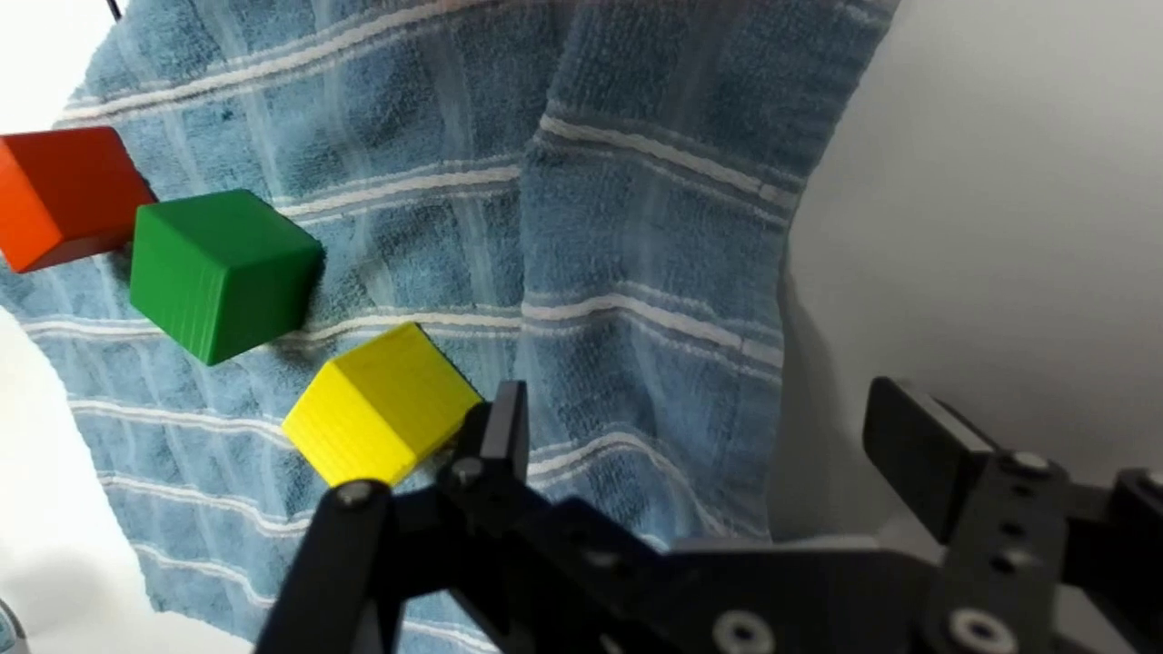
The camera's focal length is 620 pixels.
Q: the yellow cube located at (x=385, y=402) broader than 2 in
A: Yep
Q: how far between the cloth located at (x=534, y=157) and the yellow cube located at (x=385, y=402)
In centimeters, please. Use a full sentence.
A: Measured in 3D, the distance from the cloth located at (x=534, y=157) to the yellow cube located at (x=385, y=402) is 10.9 cm.
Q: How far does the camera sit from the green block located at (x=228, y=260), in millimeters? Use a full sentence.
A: From the lens, the green block located at (x=228, y=260) is about 240 mm away.
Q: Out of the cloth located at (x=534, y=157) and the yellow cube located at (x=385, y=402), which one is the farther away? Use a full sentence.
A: Of the cloth located at (x=534, y=157) and the yellow cube located at (x=385, y=402), the one farther from the camera is the yellow cube.
